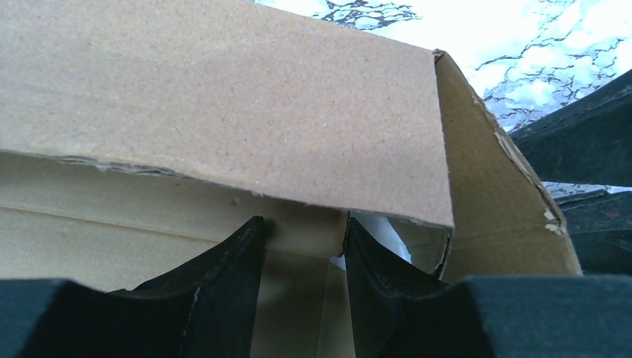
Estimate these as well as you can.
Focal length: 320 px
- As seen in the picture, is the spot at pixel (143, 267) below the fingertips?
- Yes
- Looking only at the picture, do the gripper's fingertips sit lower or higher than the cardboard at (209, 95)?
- Lower
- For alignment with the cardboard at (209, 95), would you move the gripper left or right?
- Left
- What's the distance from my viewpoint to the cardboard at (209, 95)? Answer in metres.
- 0.063 meters
